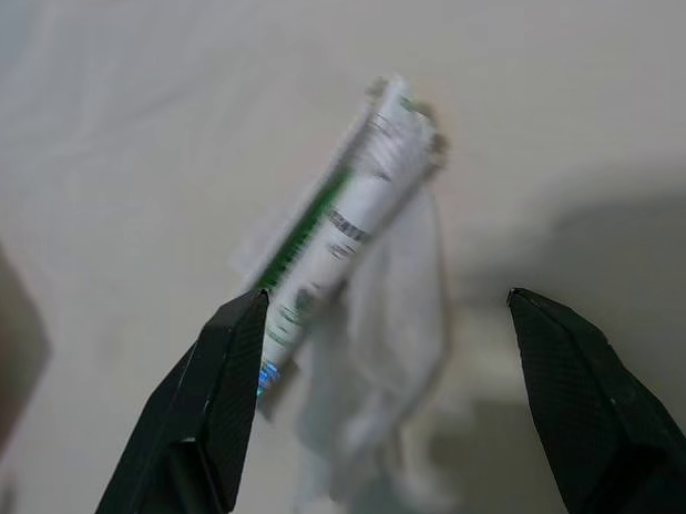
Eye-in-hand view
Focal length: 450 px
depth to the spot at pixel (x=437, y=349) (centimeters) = 11.4
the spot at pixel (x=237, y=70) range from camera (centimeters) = 17.9
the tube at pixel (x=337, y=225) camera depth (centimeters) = 12.1
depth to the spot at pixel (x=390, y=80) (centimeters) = 12.9
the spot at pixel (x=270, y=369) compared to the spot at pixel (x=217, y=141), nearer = spot at pixel (x=270, y=369)
